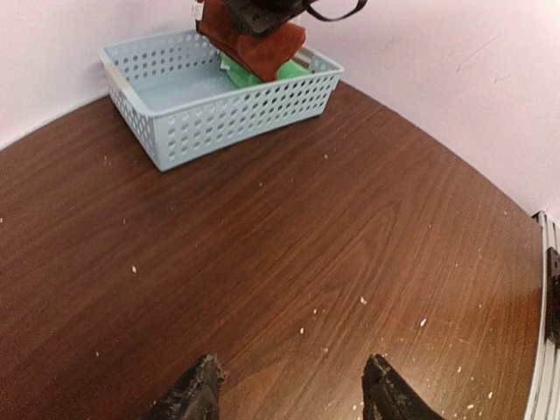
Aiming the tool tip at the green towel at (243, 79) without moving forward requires 73 mm left and 111 mm up.
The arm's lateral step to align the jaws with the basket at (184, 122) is 103 mm left.
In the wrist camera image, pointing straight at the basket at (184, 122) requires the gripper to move up.
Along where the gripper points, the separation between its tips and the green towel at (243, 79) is 406 mm.
